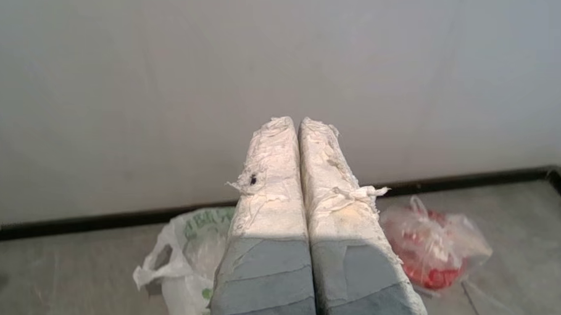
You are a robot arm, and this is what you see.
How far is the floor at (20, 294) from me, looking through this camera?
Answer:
80.2cm
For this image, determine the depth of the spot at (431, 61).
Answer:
75.3cm
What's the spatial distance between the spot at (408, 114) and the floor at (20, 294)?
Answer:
88.9cm
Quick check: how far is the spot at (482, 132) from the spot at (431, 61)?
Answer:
26.4cm
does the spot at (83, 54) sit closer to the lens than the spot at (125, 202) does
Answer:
yes
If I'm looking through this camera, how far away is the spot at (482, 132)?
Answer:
91.2cm
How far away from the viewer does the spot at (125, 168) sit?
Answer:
81.4cm
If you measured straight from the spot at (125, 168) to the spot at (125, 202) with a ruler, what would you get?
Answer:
11.0cm
